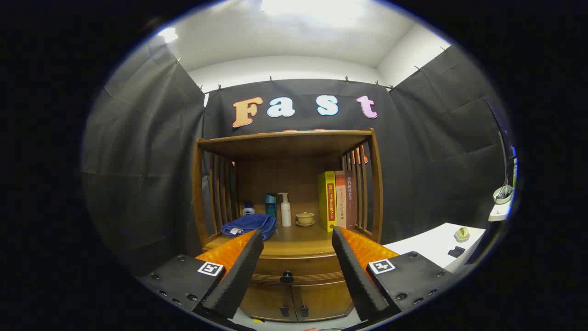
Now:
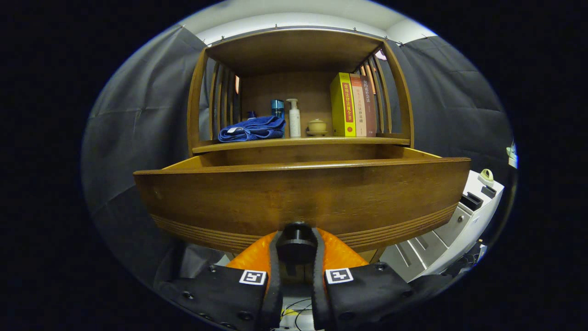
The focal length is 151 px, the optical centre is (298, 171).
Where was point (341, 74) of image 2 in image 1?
[327, 173]
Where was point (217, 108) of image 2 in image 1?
[217, 201]
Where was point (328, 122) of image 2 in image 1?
[315, 213]
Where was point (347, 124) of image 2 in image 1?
[329, 222]
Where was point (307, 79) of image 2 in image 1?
[296, 167]
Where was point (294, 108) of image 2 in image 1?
[285, 201]
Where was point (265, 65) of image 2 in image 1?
[258, 156]
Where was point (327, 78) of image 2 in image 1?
[315, 166]
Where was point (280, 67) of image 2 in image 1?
[272, 157]
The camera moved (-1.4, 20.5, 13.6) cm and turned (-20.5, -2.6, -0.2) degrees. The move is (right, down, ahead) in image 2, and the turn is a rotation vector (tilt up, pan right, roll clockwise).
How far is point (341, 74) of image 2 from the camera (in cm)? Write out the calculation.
In image 1: (327, 173)
Lens distortion: too large to triangulate
Estimated depth ≈ 42.0 cm
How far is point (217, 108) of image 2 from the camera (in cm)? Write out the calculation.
In image 1: (217, 201)
Lens distortion: too large to triangulate
Estimated depth ≈ 42.9 cm
